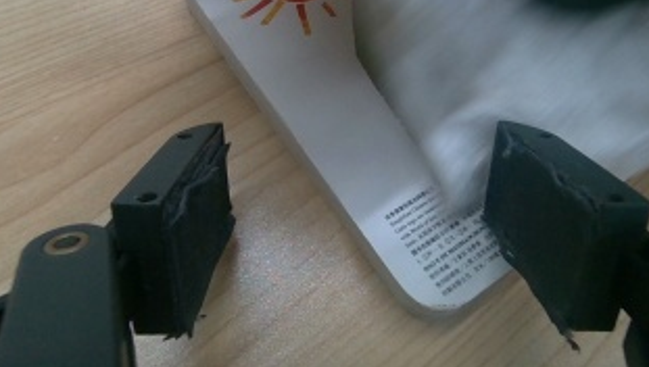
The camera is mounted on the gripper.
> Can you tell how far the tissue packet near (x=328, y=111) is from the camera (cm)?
The depth is 11.6cm.
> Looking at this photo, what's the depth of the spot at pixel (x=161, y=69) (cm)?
Close to 13.2cm.
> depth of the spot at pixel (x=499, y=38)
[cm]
Maybe 9.9cm.
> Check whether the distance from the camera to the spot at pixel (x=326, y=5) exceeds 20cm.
nope
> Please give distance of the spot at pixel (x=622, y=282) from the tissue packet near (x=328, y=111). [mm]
Approximately 74mm.
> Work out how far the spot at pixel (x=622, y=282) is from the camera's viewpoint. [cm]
6.5cm from the camera.
